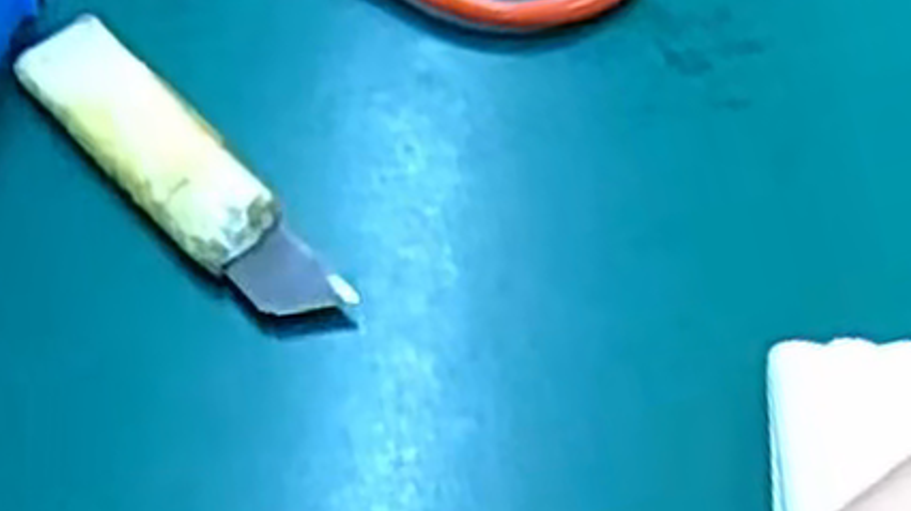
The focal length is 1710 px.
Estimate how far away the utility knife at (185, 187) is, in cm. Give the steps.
Opposite edges: (45, 36), (327, 316)
Actual size parallel to the image plane ≈ 9.1 cm
Size in pixels = sqrt((327 - 45)^2 + (316 - 36)^2) = 397 px
Distance from the camera = focal length * actual size / size in pixels = 1710 * 9.1 / 397 = 39.2 cm
